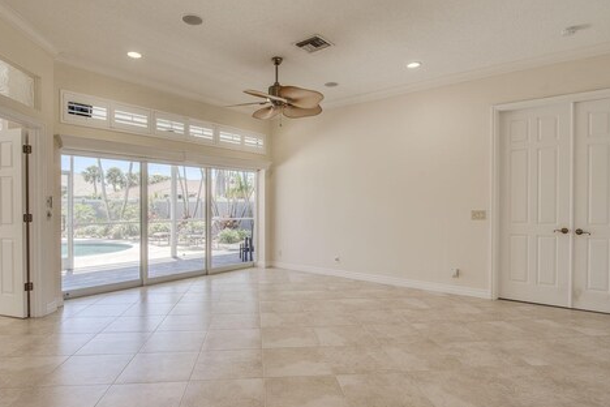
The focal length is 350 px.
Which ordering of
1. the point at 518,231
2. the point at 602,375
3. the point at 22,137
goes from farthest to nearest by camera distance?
the point at 518,231 > the point at 22,137 > the point at 602,375

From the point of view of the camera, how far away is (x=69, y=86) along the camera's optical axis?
4368mm

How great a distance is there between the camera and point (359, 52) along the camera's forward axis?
14.4 feet

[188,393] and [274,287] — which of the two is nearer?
[188,393]

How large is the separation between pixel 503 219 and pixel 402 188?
1.46 metres

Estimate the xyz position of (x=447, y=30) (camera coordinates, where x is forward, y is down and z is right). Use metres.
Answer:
(3.88, -1.87, 1.53)

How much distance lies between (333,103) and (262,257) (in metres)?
3.36

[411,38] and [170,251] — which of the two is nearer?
[411,38]

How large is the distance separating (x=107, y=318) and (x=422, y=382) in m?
3.41

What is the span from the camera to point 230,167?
6.62 metres

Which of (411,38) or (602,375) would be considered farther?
(411,38)

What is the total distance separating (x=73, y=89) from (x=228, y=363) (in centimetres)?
404

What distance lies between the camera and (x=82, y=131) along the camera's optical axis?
14.8 feet

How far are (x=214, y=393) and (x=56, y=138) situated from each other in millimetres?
3782

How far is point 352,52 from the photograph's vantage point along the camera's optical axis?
4388mm

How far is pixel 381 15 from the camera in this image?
3.51 m

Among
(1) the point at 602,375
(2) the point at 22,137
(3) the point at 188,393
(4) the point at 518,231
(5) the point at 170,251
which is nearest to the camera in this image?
(3) the point at 188,393

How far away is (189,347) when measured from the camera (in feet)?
10.4

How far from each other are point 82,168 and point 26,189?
999 millimetres

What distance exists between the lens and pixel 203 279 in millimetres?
5962

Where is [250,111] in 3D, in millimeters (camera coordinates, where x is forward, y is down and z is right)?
(6720, -1789, -1075)

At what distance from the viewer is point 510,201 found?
197 inches

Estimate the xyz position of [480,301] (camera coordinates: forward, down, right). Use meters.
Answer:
(4.89, 1.34, 2.36)
